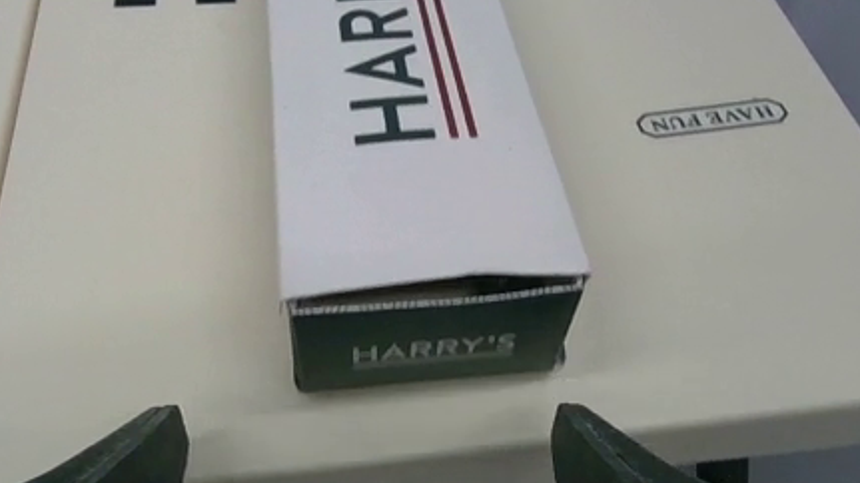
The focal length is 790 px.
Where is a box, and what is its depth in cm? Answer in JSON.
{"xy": [435, 262], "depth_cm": 13.8}
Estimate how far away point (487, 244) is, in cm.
14.0
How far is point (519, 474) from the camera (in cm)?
16.8
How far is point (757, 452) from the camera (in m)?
0.175
